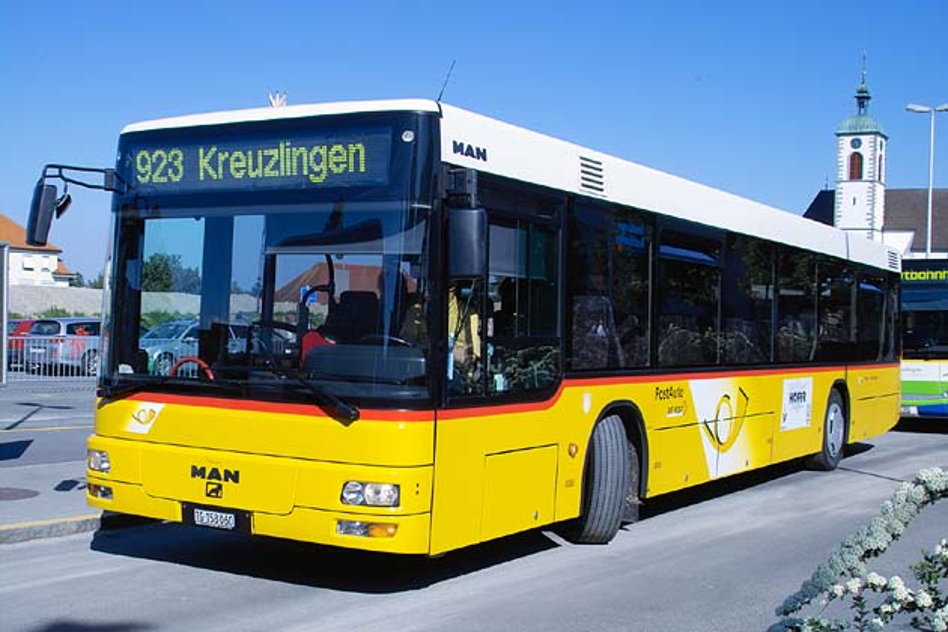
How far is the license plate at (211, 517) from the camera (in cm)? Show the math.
Edges: (192, 516), (236, 522)
Physical size ≈ 25.3 cm
Size in the image = √((236 - 192)² + (522 - 516)²) = 44 px
Focal length ≈ 1160 px
Distance = focal length × physical size / size in the image = 1160 × 25.3 / 44 = 667.0 cm
